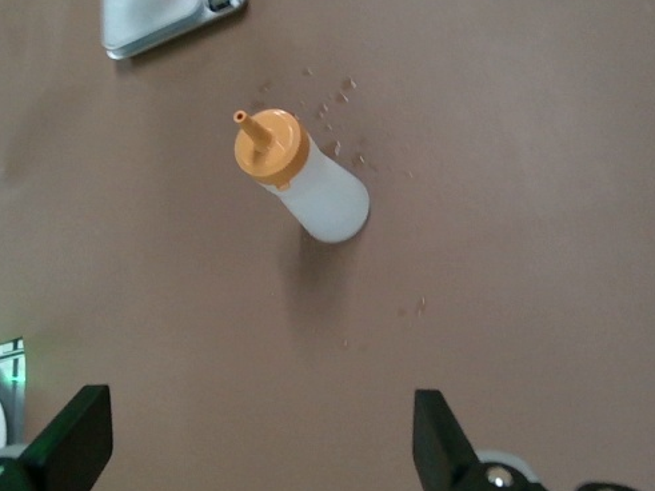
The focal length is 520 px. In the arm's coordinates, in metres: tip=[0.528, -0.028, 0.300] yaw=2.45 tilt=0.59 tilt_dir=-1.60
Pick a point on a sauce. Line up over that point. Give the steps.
Sauce: pixel (298, 176)
Where the gripper would land: (424, 392)
Gap right in the image ≈ -0.049 m
Gap up in the image ≈ 0.146 m
Image right, in the arm's axes = (cos(yaw), sin(yaw)) = (cos(2.45), sin(2.45)) = (-0.770, 0.638)
Image up, in the arm's axes = (-sin(yaw), cos(yaw)) = (-0.638, -0.770)
Move = gap right × image right + gap up × image up = -0.049 × (-0.770, 0.638) + 0.146 × (-0.638, -0.770) = (-0.055, -0.144) m
Target = tip + move = (0.528, -0.028) + (-0.055, -0.144) = (0.473, -0.172) m
Length of the move = √((-0.055)² + (-0.144)²) = 0.154 m
Lined up to begin with (within 0.02 m)? 0.154 ≥ 0.02, so no
